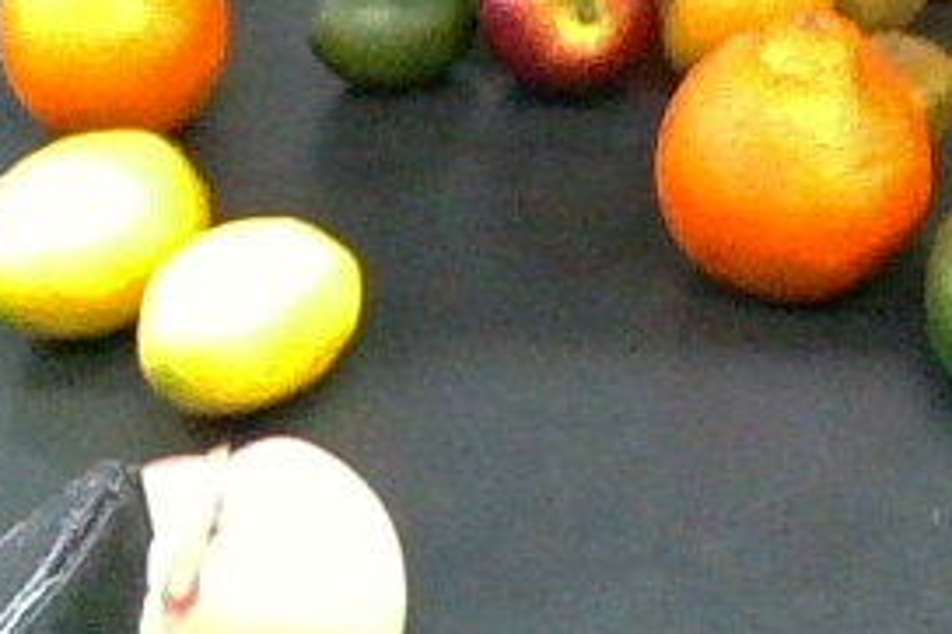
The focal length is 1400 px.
**Question:** After a quarter turn to the left, which edge would the lemon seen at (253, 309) be closer to, the bottom or top? Format: JSON
**Answer:** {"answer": "bottom"}

**Question:** Which way would a fan aimed from the lemon at the orange seen at (789, 152) push the air, right or left as seen by the camera? Format: JSON
**Answer:** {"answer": "right"}

